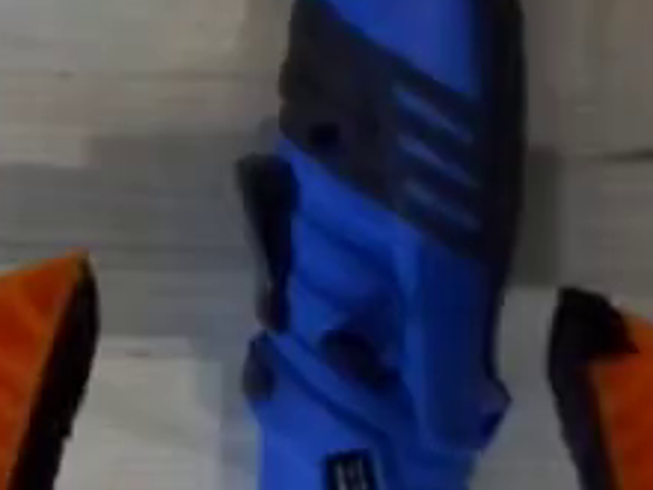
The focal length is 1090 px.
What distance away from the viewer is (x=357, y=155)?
7.70 inches

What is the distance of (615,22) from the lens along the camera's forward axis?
22.5 centimetres

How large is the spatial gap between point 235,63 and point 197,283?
5.1 centimetres

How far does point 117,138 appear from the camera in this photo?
0.751 ft

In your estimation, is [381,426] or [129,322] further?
[129,322]

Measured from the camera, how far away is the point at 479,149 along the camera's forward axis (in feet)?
0.65

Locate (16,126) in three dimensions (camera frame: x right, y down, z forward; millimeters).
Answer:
(-65, -25, 227)

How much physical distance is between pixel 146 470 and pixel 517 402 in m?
0.09

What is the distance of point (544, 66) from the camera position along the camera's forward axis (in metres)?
0.23

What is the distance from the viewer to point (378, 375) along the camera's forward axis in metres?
0.21

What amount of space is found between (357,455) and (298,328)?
28 millimetres

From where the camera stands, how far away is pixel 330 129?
0.20 m

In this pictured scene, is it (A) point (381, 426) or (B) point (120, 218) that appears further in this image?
(B) point (120, 218)

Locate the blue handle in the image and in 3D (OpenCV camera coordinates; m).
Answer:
(375, 357), at (0.009, 0.022, 0.208)

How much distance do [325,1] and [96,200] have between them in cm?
7.4

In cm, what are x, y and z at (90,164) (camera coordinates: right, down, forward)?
(-5.0, -1.7, 23.1)

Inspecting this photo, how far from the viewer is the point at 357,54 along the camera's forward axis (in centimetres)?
19.1
